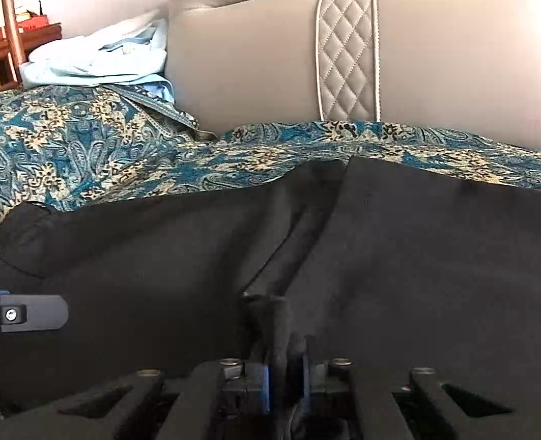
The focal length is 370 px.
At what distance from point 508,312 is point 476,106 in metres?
0.358

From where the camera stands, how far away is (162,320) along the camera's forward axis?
0.193 meters

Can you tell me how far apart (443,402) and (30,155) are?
0.515 meters

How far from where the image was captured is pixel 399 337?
162mm

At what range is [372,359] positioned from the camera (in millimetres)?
156

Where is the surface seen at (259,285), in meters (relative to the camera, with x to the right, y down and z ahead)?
(-0.006, 0.036, 0.208)

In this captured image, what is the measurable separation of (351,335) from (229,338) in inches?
2.31

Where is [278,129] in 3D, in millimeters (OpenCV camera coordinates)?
(11, -129, 528)

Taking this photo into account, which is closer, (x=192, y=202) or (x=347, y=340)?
(x=347, y=340)

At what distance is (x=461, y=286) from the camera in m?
0.176

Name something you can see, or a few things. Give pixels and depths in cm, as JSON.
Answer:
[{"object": "pants", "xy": [443, 274], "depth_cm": 18.6}]

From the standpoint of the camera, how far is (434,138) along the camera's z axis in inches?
16.82

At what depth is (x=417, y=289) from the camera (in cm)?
18.2

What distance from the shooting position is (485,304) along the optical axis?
0.162m

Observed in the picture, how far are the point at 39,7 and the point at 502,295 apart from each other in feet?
5.201

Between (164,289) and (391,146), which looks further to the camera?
(391,146)

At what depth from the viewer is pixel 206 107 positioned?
60.1 centimetres

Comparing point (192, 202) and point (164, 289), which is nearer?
point (164, 289)
